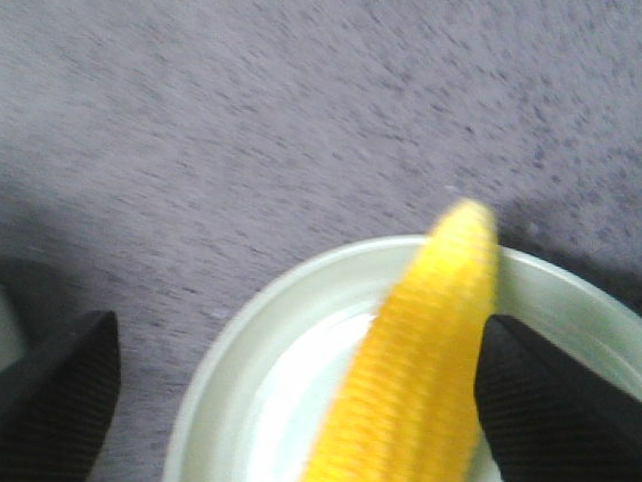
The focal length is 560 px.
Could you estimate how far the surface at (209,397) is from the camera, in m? Close to 0.233 metres.
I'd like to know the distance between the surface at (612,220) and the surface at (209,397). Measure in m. 0.168 metres or so.
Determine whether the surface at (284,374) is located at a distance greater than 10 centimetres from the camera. Yes.
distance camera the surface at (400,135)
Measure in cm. The surface at (400,135) sits about 25.6 centimetres away.
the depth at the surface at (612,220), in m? Its depth is about 0.210 metres.
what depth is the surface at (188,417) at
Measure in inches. Around 9.2 inches.
